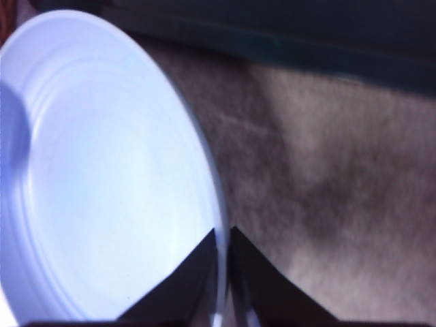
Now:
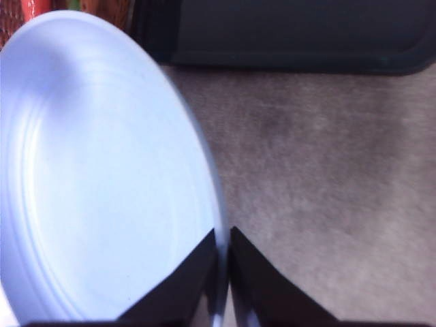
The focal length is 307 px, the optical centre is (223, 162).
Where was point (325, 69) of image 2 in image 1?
[337, 74]
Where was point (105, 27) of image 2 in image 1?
moved
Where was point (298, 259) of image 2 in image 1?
out of view
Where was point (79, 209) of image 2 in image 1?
out of view
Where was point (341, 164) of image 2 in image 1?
[347, 249]
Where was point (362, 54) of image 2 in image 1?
[416, 56]
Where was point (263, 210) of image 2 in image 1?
hidden
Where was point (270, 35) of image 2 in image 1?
out of view
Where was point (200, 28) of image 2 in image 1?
out of view
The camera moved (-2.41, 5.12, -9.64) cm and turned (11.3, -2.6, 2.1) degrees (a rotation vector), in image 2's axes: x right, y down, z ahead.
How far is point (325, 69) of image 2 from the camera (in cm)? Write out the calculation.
Same point in image 1: (337, 74)
Lens distortion: small
Corrected for the turn = (337, 74) rotated by (-11.3, 2.6, -2.1) degrees = (346, 132)
Parallax in y = 132 - 69 = 63 px
Pixels from centre = 132 - 162 = -30 px
Depth = (focal length * move down - pixels from centre * move ahead) / parallax = (307 * 5.12 - (-30) * (-9.64)) / 63 = (1571.84 - 289.2) / 63 = 1282.64 / 63 = 20.4 cm
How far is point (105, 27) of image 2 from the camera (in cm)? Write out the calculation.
Same point in image 1: it moved, so can't triangulate
Depth ~ 13.0 cm
